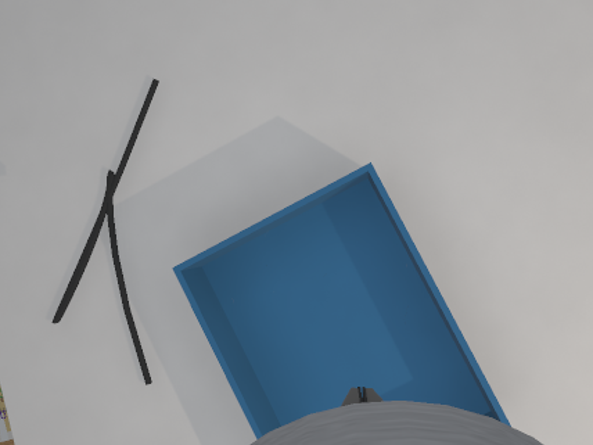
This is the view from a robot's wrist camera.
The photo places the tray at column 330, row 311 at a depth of 10.6 inches.
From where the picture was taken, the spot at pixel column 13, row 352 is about 11.9 inches away.
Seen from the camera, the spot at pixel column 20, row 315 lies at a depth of 11.8 inches.
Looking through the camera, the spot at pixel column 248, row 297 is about 10.9 inches away.
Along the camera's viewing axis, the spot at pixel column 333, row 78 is 10.8 inches out.
